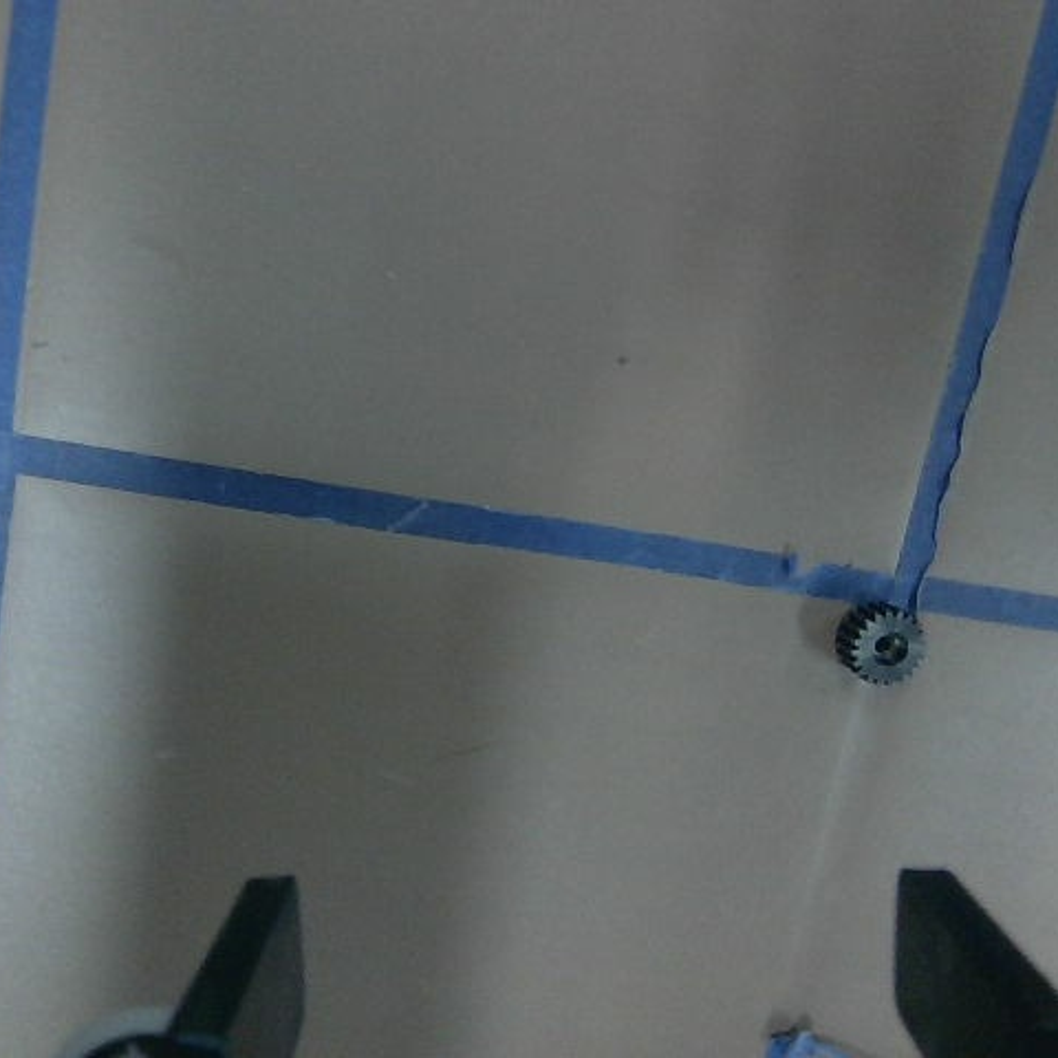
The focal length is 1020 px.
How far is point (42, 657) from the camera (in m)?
0.26
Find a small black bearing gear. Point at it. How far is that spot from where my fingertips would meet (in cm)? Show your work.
Where the fingertips would meet: at (592, 899), depth ≈ 16.0 cm
Small black bearing gear: at (876, 638), depth ≈ 27.9 cm
Forward = object depth - fingertip depth = 27.9 - 16.0 = 11.9 cm
Right of the fingertips ≈ 8.7 cm
Down from the fingertips ≈ -2.9 cm
Total distance = sqrt(forward^2 + right^2 + down^2) = sqrt(11.9^2 + 8.7^2 + (-2.9)^2) = 15.0 cm
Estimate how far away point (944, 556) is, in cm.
28.5
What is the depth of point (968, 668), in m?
0.29
